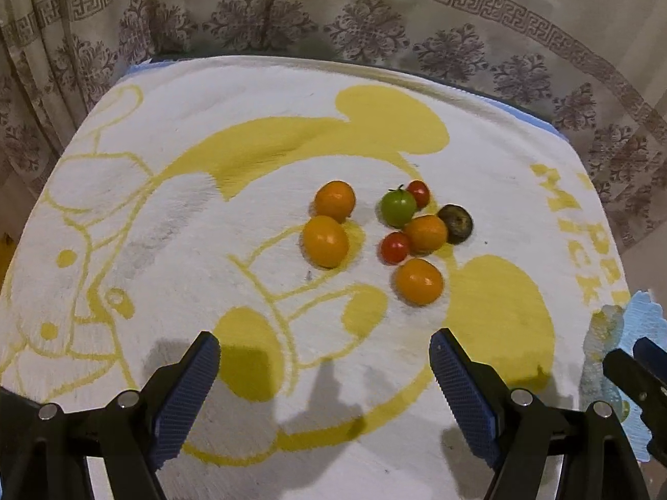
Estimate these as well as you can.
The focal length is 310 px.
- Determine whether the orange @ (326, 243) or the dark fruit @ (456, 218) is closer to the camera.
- Of the dark fruit @ (456, 218) and the orange @ (326, 243), the one nearer the lens is the orange.
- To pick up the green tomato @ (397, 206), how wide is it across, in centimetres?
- The true width of the green tomato @ (397, 206) is 3.6 centimetres.
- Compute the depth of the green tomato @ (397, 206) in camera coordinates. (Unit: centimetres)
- The depth of the green tomato @ (397, 206) is 28.0 centimetres.
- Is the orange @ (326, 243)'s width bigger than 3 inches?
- no
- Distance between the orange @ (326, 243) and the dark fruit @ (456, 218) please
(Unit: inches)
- Measured in 3D, the distance from the orange @ (326, 243) to the dark fruit @ (456, 218) is 5.4 inches.
